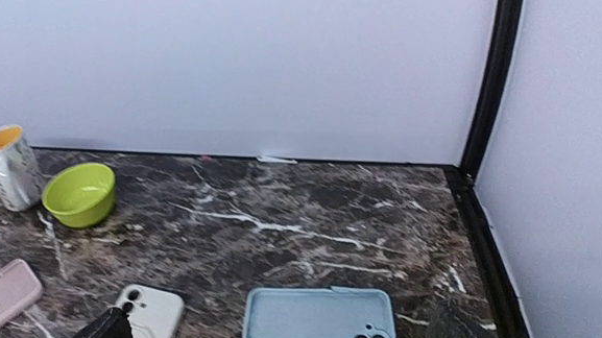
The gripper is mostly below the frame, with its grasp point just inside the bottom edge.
jaw tips to the white phone case at (154, 311) forward along the tool axis (m) ... 0.169
gap fingertips the light blue case at (295, 321) (m) ... 0.274
the white phone case at (154, 311) horizontal side vs hand ... left
end effector to the soft pink case at (13, 288) axial (m) ... 0.176
lateral correction for the soft pink case at (13, 288) ... left
